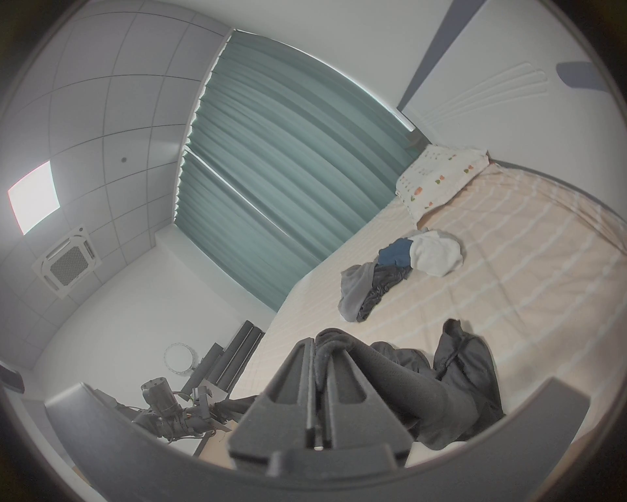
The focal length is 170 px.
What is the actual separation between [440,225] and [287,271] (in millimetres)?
2130

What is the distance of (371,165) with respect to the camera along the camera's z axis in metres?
1.409

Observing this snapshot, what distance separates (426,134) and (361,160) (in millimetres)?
658

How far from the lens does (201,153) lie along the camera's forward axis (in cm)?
181.8

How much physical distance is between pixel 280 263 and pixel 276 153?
1.450 m

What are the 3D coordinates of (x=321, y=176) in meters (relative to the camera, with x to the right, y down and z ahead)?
(0.089, -0.746, 1.597)

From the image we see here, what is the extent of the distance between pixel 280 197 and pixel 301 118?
2.803ft

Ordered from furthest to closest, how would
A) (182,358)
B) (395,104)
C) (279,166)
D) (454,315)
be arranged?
(182,358) → (279,166) → (395,104) → (454,315)

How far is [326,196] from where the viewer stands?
5.560 ft

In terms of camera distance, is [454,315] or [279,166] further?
[279,166]

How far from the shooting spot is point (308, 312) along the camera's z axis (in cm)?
105.8

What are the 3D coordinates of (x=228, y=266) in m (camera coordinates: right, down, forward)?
(-1.541, 0.279, 2.869)

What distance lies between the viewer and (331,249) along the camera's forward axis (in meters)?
2.015

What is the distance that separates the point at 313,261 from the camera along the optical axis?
2192 millimetres

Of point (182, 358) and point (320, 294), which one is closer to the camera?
point (320, 294)

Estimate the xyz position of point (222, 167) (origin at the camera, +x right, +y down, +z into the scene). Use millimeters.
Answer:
(-1150, -1058, 1851)

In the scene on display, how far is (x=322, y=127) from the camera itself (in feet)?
4.407

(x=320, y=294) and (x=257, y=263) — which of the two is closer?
(x=320, y=294)

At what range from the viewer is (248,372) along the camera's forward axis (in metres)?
1.076

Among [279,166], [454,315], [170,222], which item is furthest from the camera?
[170,222]

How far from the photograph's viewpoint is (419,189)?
65.6cm

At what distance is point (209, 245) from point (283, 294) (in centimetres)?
159.9

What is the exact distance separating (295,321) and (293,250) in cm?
118.6
